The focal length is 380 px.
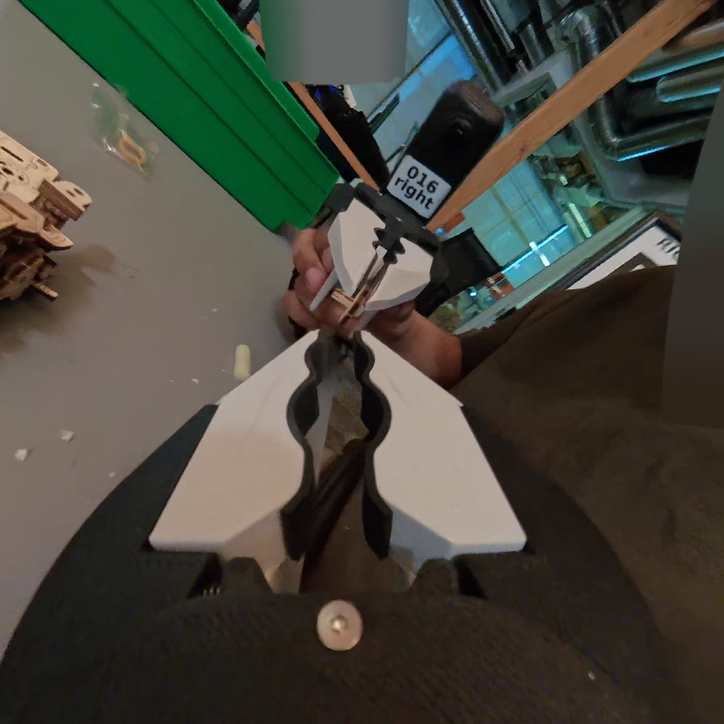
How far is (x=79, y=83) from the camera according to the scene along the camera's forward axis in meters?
0.289

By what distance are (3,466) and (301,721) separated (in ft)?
0.417

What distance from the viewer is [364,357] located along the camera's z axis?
0.121 metres

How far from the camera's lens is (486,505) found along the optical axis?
7.1cm

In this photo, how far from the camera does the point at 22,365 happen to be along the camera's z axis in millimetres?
134

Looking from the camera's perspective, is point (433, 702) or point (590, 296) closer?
point (433, 702)

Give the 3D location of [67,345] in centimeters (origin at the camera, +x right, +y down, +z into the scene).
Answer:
(-12.4, -0.7, 15.3)

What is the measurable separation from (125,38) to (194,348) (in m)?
0.293

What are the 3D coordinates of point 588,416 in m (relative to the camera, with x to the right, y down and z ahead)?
(0.138, 0.034, 0.239)

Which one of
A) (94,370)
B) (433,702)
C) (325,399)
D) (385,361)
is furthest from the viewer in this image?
(325,399)

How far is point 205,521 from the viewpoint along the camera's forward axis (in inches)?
2.59

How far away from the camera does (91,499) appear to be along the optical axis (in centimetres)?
12.7

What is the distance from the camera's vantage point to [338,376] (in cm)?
36.3

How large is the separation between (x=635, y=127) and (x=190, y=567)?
448.6 centimetres

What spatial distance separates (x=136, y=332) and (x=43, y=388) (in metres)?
0.059

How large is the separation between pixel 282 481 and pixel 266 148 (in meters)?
0.396

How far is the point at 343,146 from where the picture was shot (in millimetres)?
1434

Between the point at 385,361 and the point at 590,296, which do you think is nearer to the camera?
the point at 385,361

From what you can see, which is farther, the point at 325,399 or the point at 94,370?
the point at 325,399

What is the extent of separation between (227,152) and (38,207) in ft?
0.924

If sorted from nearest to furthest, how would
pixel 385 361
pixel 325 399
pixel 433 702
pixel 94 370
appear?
pixel 433 702
pixel 385 361
pixel 94 370
pixel 325 399

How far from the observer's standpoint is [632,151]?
322.9cm

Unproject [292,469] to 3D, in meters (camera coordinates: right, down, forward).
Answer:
(-0.014, 0.022, 0.076)
